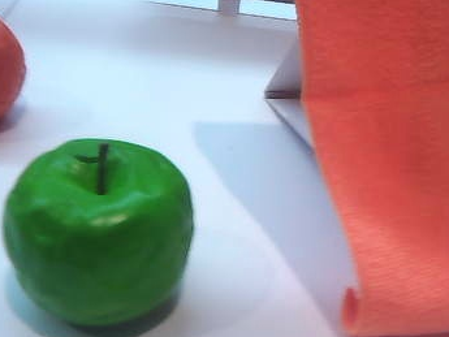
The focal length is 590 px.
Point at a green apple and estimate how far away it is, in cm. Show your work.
Position in the image: (99, 212)
Opposite edges: (4, 232), (191, 232)
Apparent size = 191 - 4 = 187 px
Real size ≈ 7.5 cm
Distance = focal length × real size / apparent size = 590 × 7.5 / 187 = 23.7 cm
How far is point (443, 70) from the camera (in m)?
0.284
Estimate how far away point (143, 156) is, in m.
0.265
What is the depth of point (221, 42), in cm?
56.5
